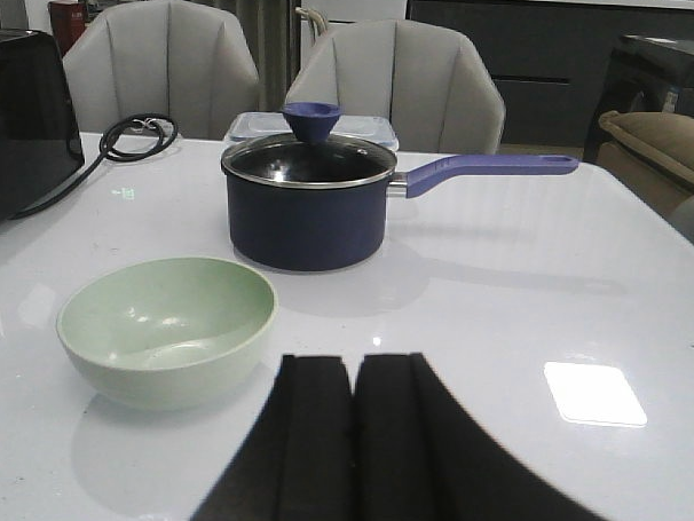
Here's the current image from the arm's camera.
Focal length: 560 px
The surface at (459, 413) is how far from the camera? 9.4 cm.
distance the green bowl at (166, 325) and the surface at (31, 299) 12.5 cm.
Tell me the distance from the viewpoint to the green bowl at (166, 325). 45.5 cm.
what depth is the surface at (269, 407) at 9.7 cm.
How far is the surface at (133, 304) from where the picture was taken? 43.6 cm.
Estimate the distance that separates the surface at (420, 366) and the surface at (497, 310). 40.3 cm.
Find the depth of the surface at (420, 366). 11.1 cm.
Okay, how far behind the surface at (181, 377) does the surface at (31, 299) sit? 15.1 cm.
